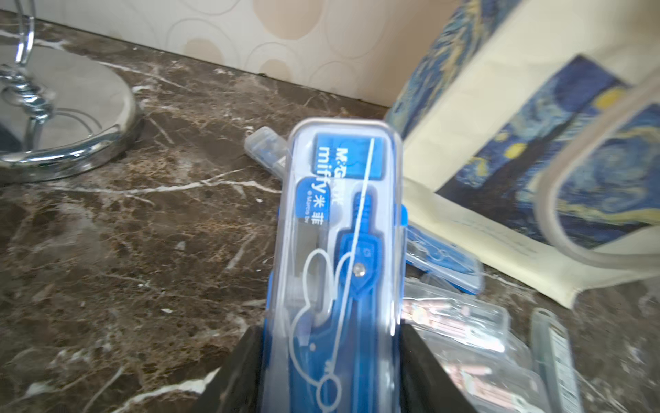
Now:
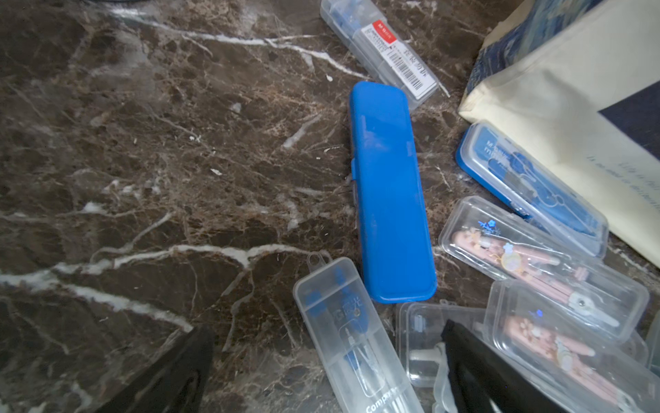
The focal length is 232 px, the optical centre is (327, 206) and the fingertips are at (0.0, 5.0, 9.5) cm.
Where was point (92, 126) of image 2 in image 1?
[35, 302]
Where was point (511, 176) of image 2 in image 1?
[408, 244]
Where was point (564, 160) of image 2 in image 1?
[436, 220]
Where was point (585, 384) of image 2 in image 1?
[489, 399]
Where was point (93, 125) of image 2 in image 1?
[36, 300]
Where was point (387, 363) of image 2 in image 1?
out of view
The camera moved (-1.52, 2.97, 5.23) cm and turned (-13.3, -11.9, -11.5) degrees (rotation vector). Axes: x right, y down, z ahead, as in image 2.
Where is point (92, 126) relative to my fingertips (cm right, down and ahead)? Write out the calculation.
Same point in image 1: (35, 302)
Lens distortion: small, but non-square pixels can throw off triangulation
Depth by eye ≈ 14.5 cm
Right of the camera ≈ -14.7 cm
Down from the camera ≈ -4.7 cm
From the fingertips = (right, down, depth) - fingertips = (-14.7, -4.7, 14.5) - (0.0, 5.0, 9.5) = (-14.7, -9.7, 5.0) cm
Would the fingertips close on that exact spot? no
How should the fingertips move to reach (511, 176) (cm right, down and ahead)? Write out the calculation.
Same point in image 1: (408, 244)
Lens distortion: small
Corrected for the turn = (408, 244) rotated by (13.3, 11.9, 11.5) degrees = (460, 213)
Parallax in x = 460 - 511 = -51 px
Pixels from centre = 460 - 327 = 133 px
Depth = (focal length * move right - pixels from centre * move ahead) / parallax = (232 * (-1.52) - 133 * 5.23) / (-51) = (-352.64 - 695.59) / (-51) = -1048.23 / (-51) = 20.6 cm
Right of the camera ≈ 16.4 cm
Down from the camera ≈ -2.5 cm
From the fingertips = (right, down, depth) - fingertips = (16.4, -2.5, 20.6) - (0.0, 5.0, 9.5) = (16.4, -7.5, 11.1) cm
Would the fingertips close on that exact spot? no
